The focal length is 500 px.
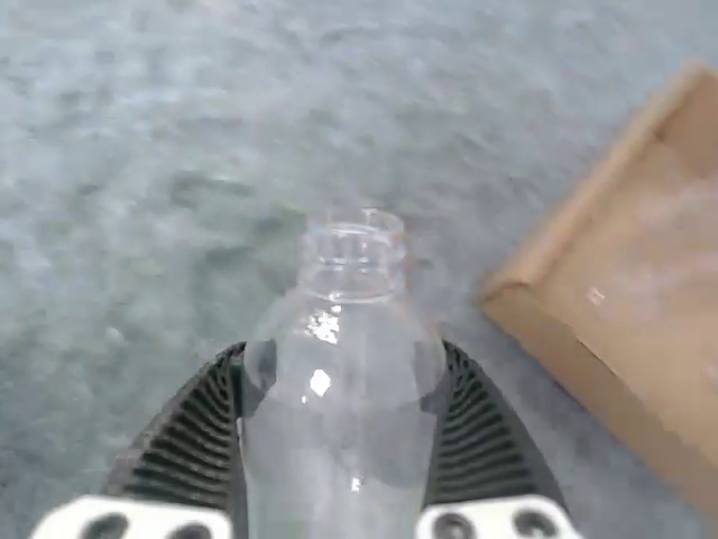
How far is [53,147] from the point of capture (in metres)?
0.242

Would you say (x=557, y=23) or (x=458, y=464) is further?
(x=557, y=23)

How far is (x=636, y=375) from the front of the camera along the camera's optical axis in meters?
0.268

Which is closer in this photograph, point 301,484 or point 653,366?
point 301,484

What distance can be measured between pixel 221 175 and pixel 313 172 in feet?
0.148

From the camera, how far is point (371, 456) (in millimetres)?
112

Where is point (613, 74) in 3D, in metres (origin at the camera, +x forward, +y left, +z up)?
(0.300, -0.144, 0.116)

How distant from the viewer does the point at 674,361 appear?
0.899 ft

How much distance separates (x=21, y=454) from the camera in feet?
0.691

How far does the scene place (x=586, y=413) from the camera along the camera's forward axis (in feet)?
0.798

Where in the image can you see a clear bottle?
(337, 416)

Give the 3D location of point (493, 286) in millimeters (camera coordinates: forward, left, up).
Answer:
(244, -60, -8)

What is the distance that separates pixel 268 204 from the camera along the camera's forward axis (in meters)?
0.250

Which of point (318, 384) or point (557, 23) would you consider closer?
point (318, 384)

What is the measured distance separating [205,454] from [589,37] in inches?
12.57

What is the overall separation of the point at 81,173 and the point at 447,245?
0.180m

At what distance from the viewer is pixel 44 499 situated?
0.207 meters

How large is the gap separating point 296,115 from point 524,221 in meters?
0.131

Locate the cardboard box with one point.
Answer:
(627,280)
